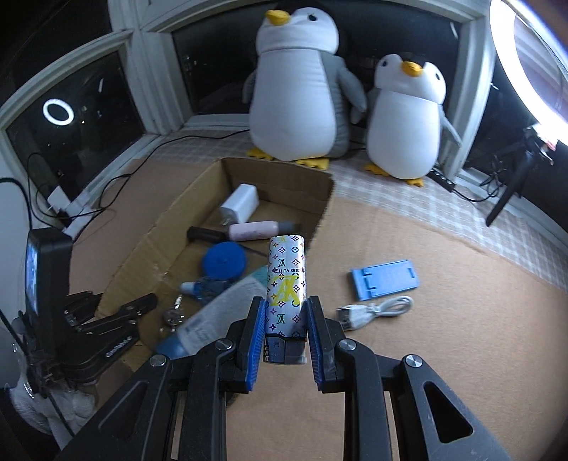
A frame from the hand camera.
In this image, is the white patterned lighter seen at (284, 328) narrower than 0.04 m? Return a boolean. True
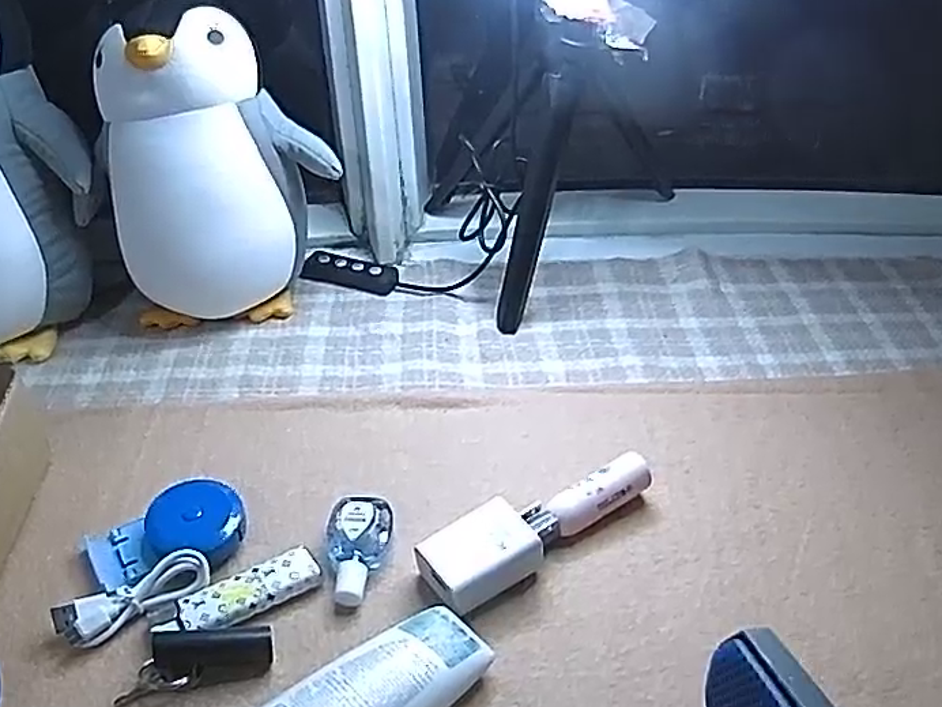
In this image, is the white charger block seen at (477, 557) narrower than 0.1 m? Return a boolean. True
